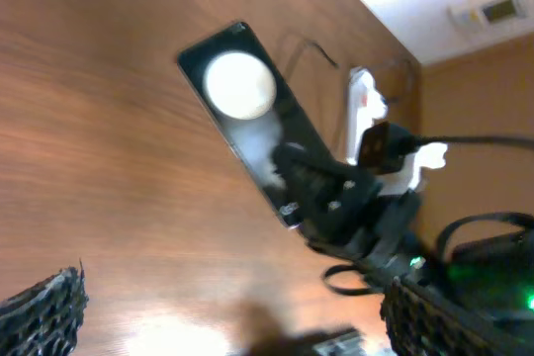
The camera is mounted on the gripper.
> Suppose the camera were aimed squarely at the black plug. Which way, right or left, should it pan to center the round white light?
Left.
> Suppose each object is pasted where the other one was. Is the round white light now to the left or right of the black plug?
Right.
